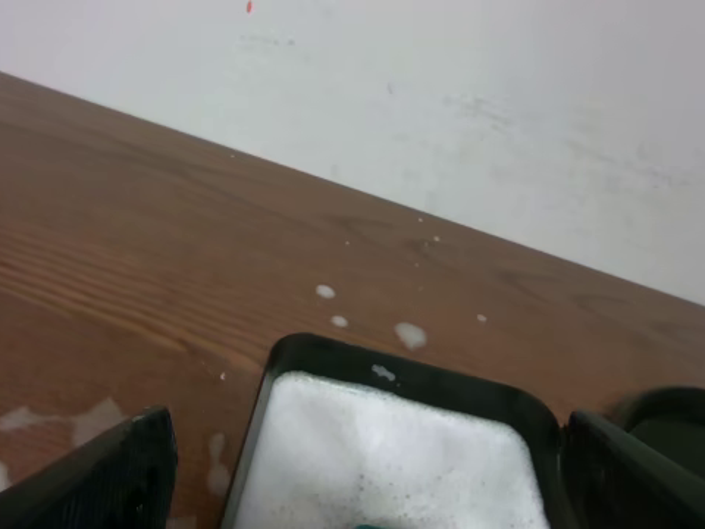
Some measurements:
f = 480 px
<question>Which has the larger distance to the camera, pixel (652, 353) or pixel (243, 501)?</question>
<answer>Pixel (652, 353) is the more distant one.</answer>
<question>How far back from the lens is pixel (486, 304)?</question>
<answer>18.6 inches from the camera.</answer>
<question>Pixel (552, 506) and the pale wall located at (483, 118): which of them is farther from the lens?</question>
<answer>That would be the pale wall located at (483, 118).</answer>
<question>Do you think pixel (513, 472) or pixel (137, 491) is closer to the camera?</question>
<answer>Pixel (137, 491) is nearer the lens.</answer>
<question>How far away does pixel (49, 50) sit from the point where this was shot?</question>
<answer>22.8 inches.</answer>
